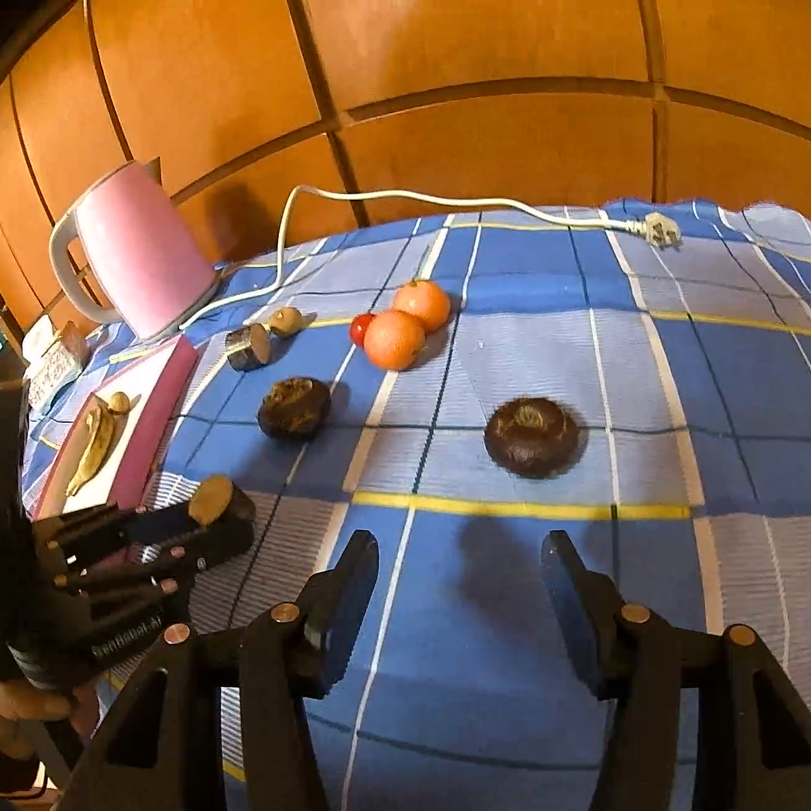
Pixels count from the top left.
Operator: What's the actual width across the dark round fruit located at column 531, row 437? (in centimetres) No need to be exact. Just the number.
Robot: 4
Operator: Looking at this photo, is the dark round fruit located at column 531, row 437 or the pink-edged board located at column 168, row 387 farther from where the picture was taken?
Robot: pink-edged board
